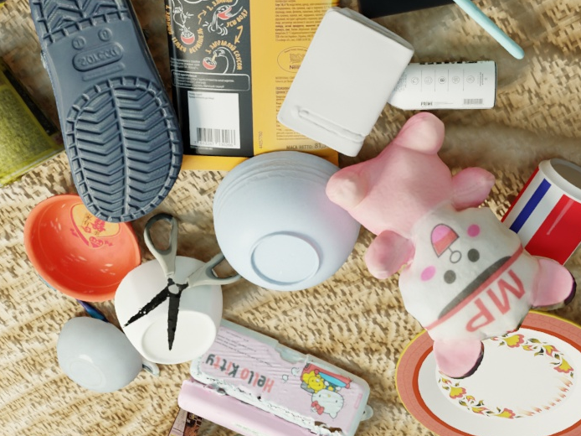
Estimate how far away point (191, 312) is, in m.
0.779
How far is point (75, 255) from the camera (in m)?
0.801
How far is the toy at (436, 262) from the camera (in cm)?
67.7
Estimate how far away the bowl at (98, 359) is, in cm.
89.8
